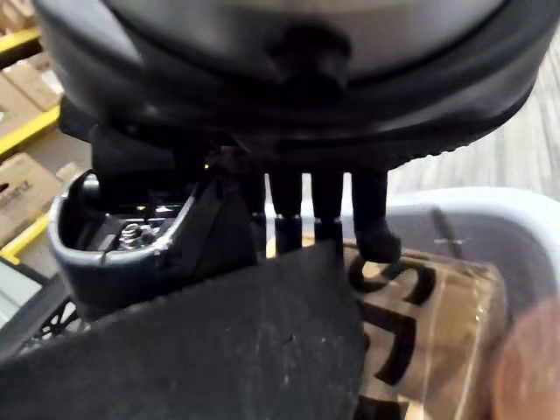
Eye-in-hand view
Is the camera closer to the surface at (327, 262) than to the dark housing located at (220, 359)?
no
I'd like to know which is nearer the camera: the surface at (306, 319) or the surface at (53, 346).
surface at (53, 346)
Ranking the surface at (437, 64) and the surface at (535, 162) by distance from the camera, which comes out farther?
surface at (535, 162)
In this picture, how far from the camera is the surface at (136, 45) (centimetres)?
4.9
